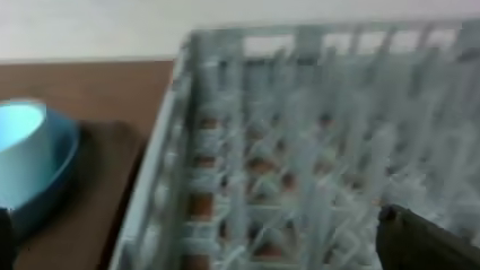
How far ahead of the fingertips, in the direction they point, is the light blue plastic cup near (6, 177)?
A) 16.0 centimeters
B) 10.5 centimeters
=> A
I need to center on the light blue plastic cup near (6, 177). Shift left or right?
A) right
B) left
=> B
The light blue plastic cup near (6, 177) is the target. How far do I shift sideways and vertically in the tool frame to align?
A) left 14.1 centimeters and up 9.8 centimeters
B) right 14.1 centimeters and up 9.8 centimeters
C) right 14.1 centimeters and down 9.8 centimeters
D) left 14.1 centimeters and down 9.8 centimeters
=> D
